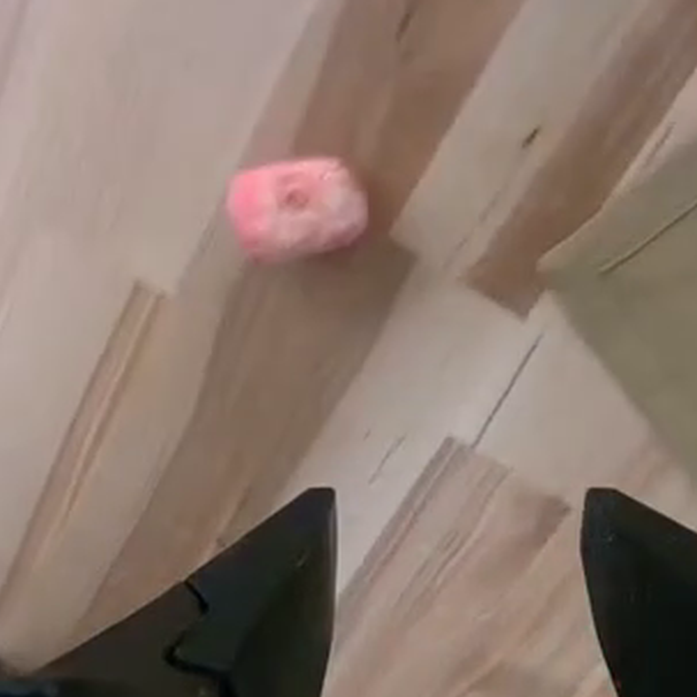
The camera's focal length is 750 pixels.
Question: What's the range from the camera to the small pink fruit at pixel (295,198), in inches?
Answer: 7.1

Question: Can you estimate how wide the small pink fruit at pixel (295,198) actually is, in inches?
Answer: 0.9

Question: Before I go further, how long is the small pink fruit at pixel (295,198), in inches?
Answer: 1.3

